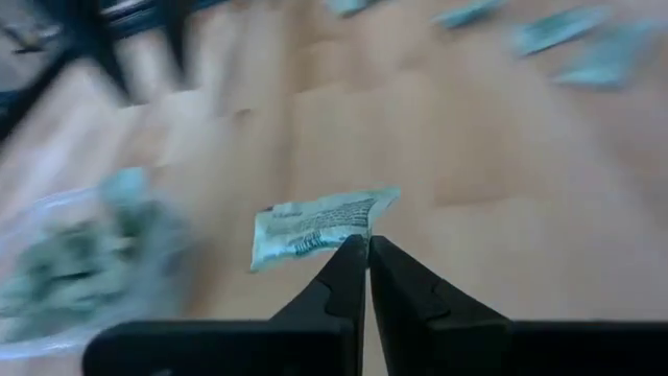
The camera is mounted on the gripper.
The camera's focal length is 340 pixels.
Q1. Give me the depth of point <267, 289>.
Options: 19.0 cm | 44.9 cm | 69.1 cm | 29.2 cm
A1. 19.0 cm

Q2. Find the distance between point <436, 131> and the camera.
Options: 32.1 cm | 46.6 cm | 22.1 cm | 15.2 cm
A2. 22.1 cm

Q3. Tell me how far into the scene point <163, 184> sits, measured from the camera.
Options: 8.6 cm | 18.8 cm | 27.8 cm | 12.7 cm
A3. 27.8 cm

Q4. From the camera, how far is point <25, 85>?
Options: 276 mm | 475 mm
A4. 475 mm

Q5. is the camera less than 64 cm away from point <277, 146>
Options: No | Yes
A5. Yes

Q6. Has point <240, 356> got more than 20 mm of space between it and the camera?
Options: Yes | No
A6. Yes

